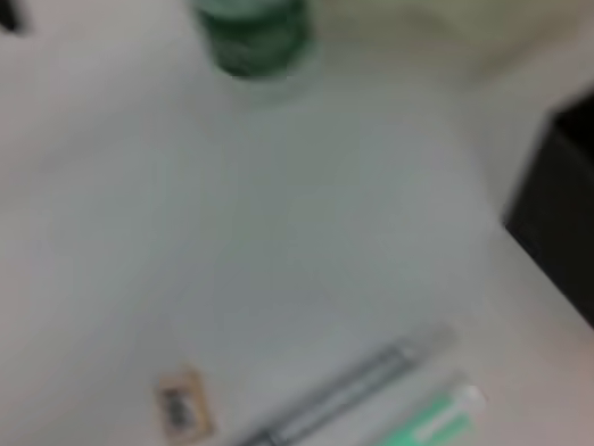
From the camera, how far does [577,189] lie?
0.261 meters

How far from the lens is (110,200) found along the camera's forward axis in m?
0.375

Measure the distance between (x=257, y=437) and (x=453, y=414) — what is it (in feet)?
0.295

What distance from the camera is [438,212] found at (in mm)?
347

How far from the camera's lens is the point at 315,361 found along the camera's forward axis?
32.8 cm

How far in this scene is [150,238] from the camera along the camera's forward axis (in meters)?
0.363

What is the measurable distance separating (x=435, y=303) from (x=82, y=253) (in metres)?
0.185

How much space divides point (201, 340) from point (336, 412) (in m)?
0.075

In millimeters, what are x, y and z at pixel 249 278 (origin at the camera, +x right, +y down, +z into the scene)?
(-24, 28, 348)

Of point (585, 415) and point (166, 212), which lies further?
point (166, 212)

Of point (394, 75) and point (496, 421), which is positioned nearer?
point (496, 421)

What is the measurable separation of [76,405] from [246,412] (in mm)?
84

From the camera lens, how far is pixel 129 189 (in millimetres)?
375

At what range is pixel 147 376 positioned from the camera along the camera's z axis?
33.6 centimetres

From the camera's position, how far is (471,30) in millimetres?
383

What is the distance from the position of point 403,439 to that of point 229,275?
0.380 feet

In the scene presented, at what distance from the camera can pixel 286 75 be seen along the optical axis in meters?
0.366

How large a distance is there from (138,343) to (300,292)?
85mm

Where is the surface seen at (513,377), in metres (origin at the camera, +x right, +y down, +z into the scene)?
(0.098, 0.070, 0.314)

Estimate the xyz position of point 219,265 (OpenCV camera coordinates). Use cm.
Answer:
(-4.0, 2.2, 35.2)
